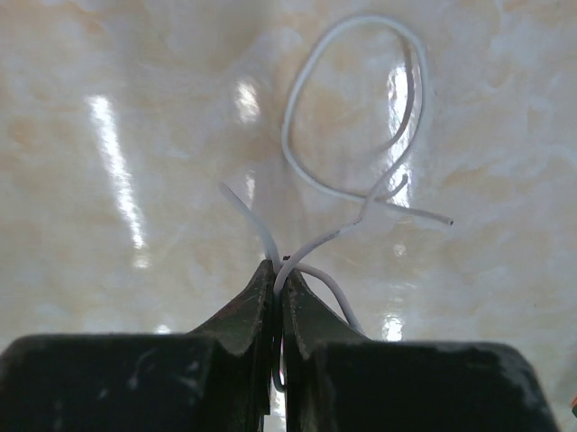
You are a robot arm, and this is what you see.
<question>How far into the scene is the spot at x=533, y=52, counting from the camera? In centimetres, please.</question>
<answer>13.9</answer>
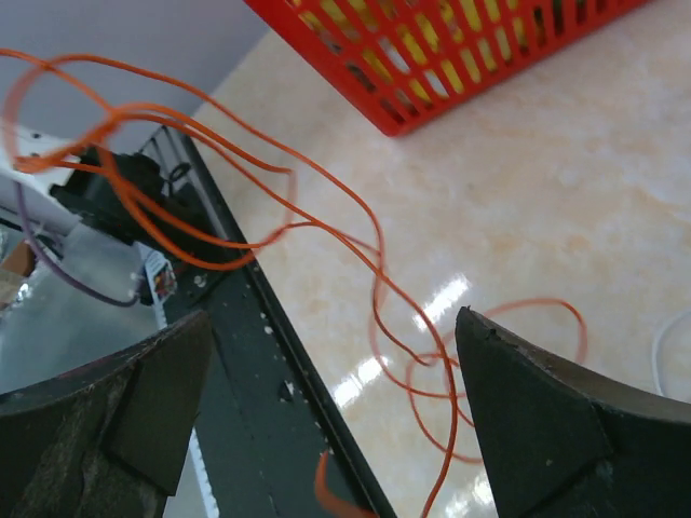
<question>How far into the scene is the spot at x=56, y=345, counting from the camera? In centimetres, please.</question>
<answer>61.3</answer>
